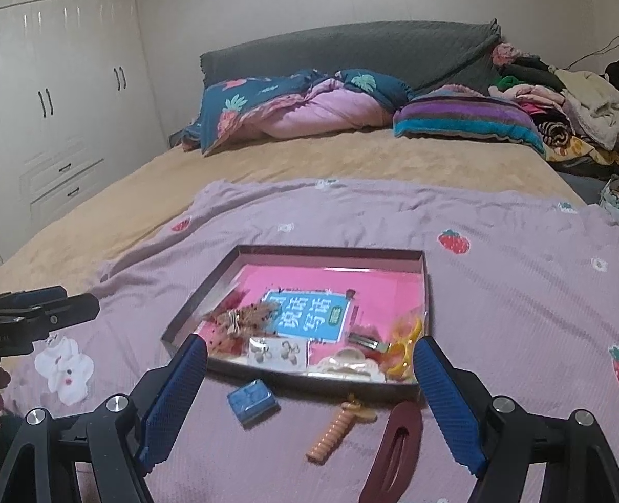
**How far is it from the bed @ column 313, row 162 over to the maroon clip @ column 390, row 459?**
Straight-line distance, the bed @ column 313, row 162 to the maroon clip @ column 390, row 459: 919 mm.

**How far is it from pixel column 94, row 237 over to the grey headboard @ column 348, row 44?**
Straight-line distance, pixel column 94, row 237 to the grey headboard @ column 348, row 44: 1894 mm.

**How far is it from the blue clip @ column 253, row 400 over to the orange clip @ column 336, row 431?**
Straight-line distance, the blue clip @ column 253, row 400 to the orange clip @ column 336, row 431: 87 mm.

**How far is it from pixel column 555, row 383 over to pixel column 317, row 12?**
Straight-line distance, pixel column 555, row 383 to pixel column 317, row 12: 2470 mm.

